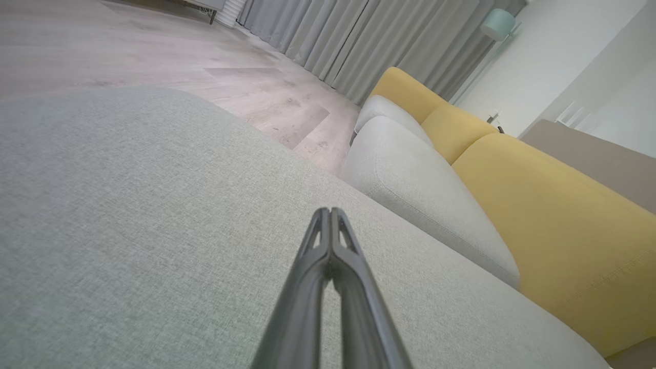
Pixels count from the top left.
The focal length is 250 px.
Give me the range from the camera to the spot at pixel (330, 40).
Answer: Maybe 11 ft.
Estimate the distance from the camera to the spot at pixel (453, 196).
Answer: That's 3 ft.
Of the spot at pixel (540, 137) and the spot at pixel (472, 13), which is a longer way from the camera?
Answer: It would be the spot at pixel (472, 13).
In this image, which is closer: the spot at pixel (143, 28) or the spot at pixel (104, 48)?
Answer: It's the spot at pixel (104, 48).
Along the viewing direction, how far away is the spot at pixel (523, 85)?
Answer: About 6 ft.
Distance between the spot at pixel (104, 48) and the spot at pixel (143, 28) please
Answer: Close to 2 ft.
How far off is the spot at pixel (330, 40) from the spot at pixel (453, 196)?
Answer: Close to 10 ft.
